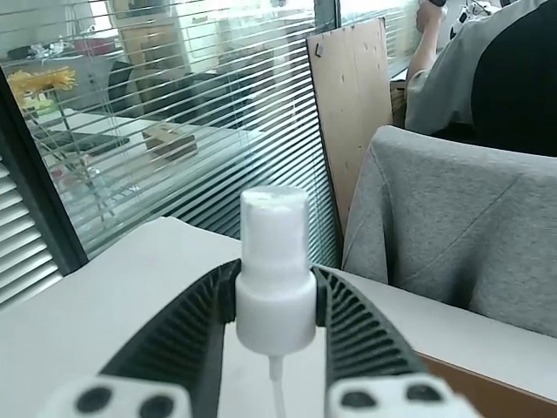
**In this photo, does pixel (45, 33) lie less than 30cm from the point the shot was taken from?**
nope

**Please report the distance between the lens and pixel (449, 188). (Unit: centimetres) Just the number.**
43

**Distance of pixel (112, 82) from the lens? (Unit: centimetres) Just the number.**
68

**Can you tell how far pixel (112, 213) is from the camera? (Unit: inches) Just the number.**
29

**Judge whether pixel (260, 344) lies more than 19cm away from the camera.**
nope

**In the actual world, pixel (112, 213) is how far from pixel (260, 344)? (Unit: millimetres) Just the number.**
672

